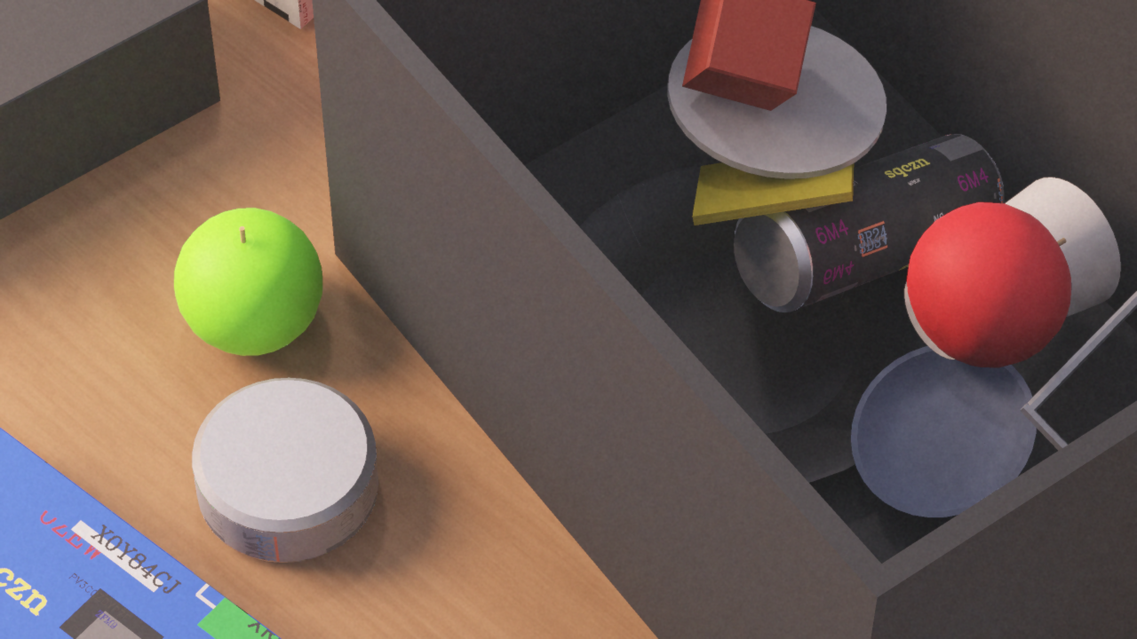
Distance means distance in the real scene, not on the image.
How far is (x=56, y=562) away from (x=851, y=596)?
0.394 m

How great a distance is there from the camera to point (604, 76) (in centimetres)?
167.9

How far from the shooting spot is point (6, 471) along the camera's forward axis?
5.064ft

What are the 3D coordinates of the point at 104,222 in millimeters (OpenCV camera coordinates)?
(-230, -48, 1674)

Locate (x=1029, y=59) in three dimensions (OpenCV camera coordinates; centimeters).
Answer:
(21.8, -12.3, 159.2)

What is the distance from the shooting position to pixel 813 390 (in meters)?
1.609

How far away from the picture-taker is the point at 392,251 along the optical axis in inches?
62.43

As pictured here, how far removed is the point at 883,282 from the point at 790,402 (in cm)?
8.0

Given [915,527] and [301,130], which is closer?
[915,527]

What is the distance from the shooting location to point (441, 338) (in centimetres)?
158.7

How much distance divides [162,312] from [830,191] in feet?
1.108

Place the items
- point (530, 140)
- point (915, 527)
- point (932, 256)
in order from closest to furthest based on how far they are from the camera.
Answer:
point (932, 256), point (915, 527), point (530, 140)

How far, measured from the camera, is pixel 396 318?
5.348ft

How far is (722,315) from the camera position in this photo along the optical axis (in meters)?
1.634

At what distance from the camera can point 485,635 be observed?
5.047 feet

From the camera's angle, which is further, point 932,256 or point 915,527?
point 915,527

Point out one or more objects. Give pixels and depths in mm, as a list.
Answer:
- can (285, 469): 1548 mm

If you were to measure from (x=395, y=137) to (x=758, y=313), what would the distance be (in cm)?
22.9
